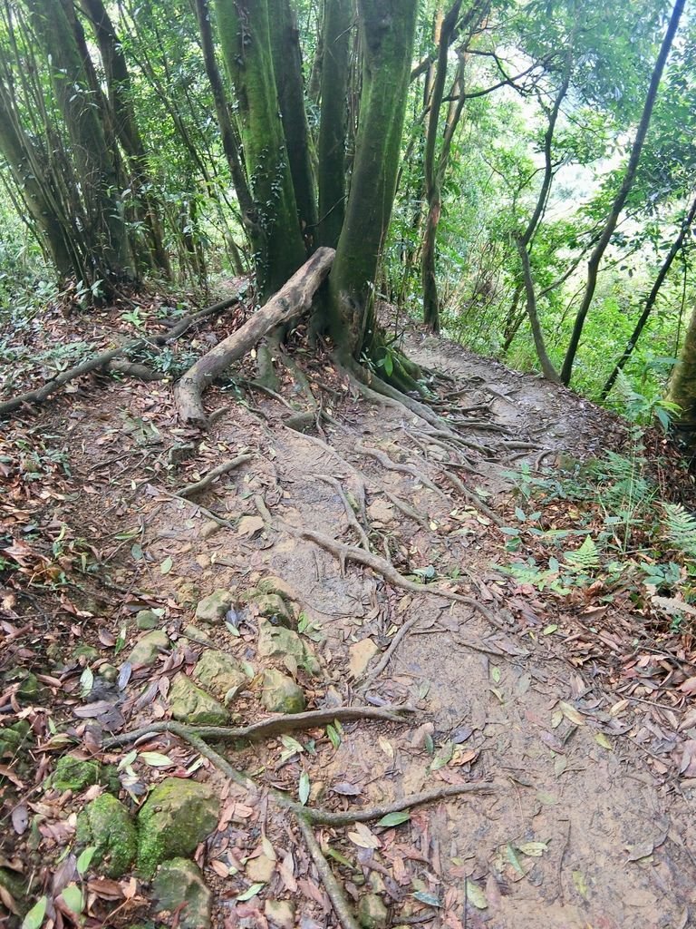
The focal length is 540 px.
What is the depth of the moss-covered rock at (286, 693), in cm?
289.8
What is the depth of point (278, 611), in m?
3.453
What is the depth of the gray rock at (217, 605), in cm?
335.9
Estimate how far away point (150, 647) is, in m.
2.988
